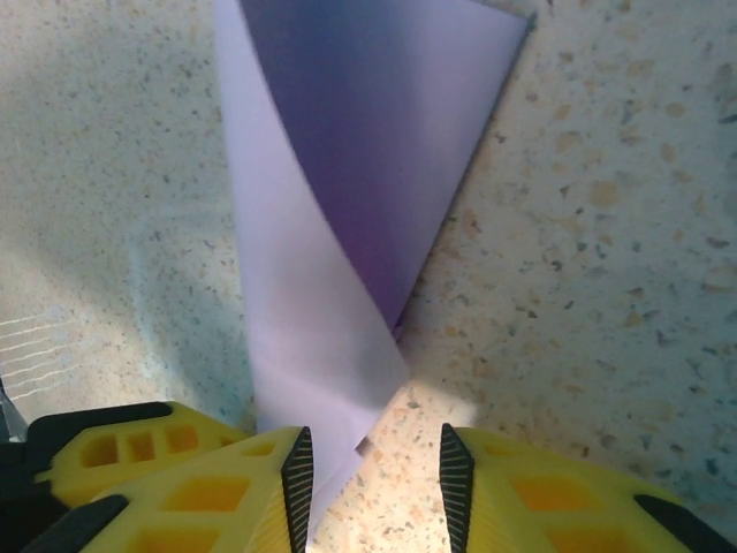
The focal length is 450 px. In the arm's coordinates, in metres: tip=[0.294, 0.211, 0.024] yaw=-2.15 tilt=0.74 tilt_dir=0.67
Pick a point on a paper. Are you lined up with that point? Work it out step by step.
Paper: pixel (359, 100)
Going straight down, the gripper lands at: (424, 414)
Gap right in the image ≈ -0.016 m
Gap up in the image ≈ 0.070 m
Image right, in the arm's axes = (cos(yaw), sin(yaw)) = (cos(-2.15), sin(-2.15)) = (-0.547, -0.837)
Image up, in the arm's axes = (-sin(yaw), cos(yaw)) = (0.837, -0.547)
Move = gap right × image right + gap up × image up = -0.016 × (-0.547, -0.837) + 0.070 × (0.837, -0.547) = (0.067, -0.025) m
Goal = tip + move = (0.294, 0.211) + (0.067, -0.025) = (0.361, 0.186) m
Distance to move = √(0.067² + (-0.025)²) = 0.072 m
Lined up (within 0.02 m)? 0.072 ≥ 0.02, so no
